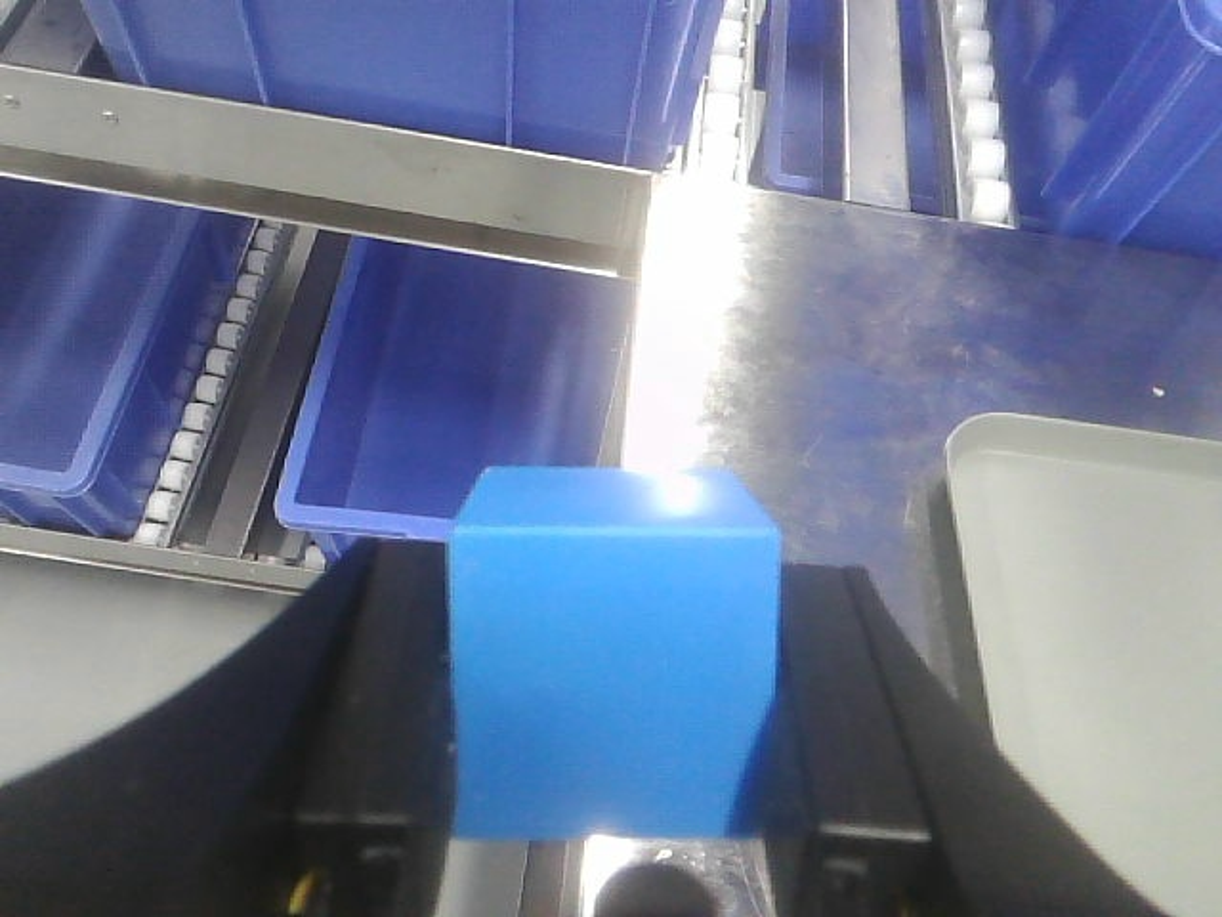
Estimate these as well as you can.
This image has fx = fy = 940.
Ignore everything else; how wide is the blue block?

Around 0.033 meters.

How far away from the viewer does the shelf rail sit?

Around 0.554 meters.

